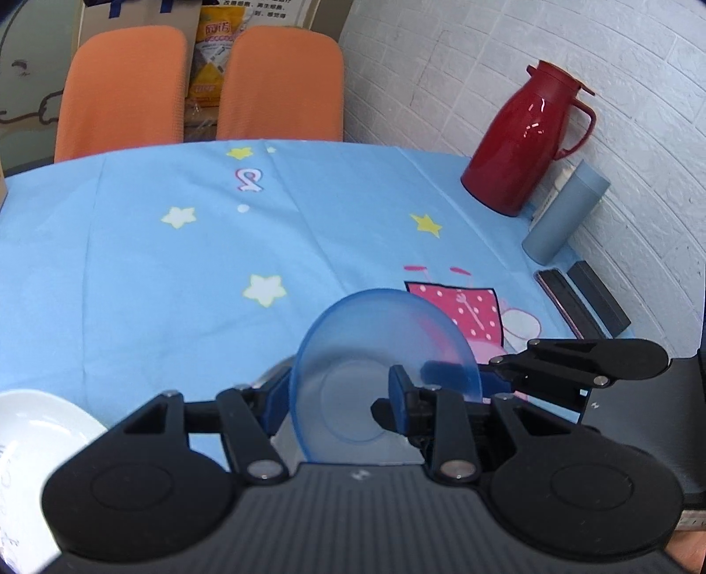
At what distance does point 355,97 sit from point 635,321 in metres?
1.091

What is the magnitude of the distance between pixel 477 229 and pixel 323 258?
10.60 inches

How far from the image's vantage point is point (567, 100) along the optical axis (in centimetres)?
39.6

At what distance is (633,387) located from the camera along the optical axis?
100 millimetres

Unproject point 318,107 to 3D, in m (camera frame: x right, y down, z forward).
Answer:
(-0.132, -0.539, 0.840)

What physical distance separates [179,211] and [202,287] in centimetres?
11.2

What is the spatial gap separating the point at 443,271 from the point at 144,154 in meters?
0.428

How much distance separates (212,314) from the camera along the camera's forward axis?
0.247m

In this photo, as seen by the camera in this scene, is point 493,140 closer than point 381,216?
No

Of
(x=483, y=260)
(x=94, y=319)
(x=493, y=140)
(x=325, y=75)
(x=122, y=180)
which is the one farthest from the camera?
(x=325, y=75)

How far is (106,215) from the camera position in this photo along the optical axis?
0.267 metres

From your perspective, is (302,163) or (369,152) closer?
(302,163)

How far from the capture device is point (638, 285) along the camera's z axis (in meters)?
0.425

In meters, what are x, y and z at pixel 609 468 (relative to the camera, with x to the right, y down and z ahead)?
(0.053, 0.038, 0.049)

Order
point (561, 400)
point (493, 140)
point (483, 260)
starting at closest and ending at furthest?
point (561, 400), point (483, 260), point (493, 140)

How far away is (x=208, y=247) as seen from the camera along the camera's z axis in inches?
11.39

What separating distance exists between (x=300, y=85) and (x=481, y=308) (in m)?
0.795

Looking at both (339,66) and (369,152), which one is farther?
(339,66)

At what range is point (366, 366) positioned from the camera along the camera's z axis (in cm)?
16.7

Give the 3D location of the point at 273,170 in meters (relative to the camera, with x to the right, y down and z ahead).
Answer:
(-0.121, -0.164, 0.406)

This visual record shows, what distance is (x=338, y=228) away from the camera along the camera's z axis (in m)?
0.368

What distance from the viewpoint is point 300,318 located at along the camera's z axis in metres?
0.274

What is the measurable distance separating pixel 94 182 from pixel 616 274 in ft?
2.664
